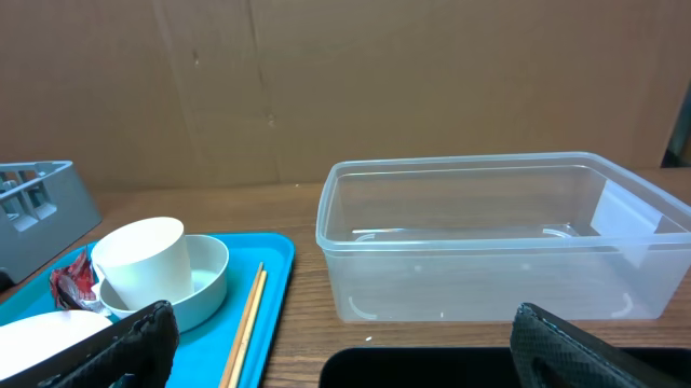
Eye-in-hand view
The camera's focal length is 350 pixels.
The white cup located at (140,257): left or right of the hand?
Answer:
left
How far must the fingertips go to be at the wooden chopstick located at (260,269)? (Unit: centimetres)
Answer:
33.4 centimetres
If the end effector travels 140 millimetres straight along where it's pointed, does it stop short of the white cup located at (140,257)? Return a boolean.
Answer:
true
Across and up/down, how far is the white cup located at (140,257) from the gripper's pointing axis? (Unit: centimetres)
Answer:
left by 18.7 centimetres / down by 11.6 centimetres
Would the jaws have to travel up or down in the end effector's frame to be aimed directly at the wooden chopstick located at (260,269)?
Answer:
down
